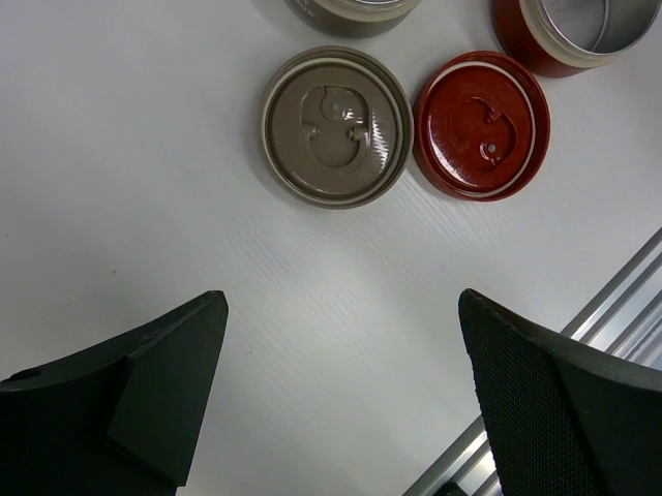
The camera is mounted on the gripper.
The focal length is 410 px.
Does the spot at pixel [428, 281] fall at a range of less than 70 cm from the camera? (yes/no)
yes
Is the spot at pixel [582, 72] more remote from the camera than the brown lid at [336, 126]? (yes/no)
yes
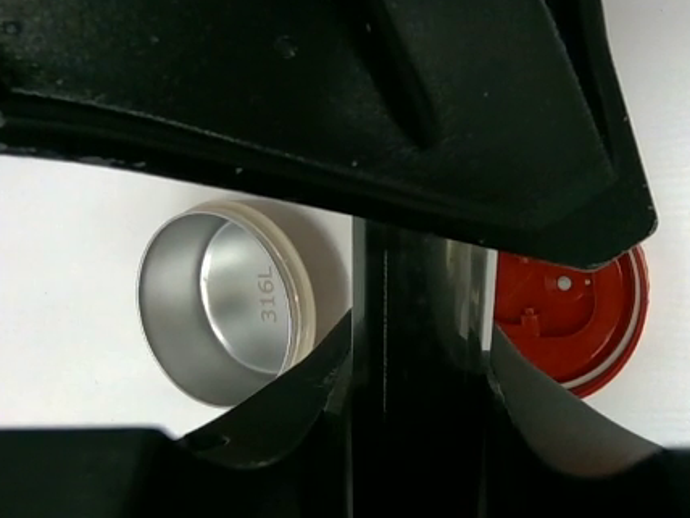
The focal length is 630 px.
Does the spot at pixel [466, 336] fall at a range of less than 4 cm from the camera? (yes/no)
no
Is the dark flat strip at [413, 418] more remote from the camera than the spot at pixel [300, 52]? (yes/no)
yes
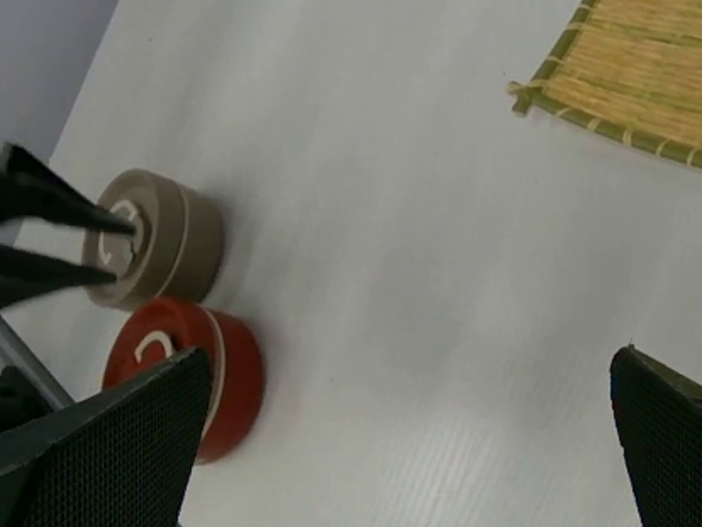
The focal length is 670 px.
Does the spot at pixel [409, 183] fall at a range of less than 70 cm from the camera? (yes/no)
yes
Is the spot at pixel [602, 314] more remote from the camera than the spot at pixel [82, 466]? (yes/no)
yes
